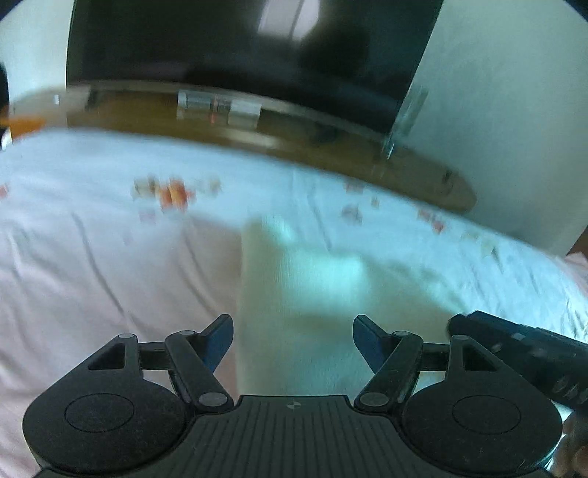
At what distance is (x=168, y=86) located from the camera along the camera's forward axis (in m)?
0.67

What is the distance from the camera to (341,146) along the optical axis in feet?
2.60

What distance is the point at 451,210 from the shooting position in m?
0.76

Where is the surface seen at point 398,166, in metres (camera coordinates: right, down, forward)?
(0.352, -0.288, 0.845)

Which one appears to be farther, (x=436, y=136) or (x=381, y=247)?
(x=436, y=136)

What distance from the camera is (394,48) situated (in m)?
0.57

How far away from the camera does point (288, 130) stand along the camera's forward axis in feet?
2.51

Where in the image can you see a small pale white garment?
(301, 294)

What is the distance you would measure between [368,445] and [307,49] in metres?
0.82

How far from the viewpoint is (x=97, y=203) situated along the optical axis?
218mm

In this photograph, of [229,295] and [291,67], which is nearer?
[229,295]

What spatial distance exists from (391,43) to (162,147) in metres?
0.67

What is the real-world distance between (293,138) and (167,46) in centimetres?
49.8

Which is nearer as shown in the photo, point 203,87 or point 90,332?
point 90,332

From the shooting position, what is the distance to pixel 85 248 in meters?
0.18

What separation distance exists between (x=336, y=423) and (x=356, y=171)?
71.7 centimetres

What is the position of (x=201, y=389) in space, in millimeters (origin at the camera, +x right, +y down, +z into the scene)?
(-25, 37, 64)

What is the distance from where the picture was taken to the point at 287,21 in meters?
0.55
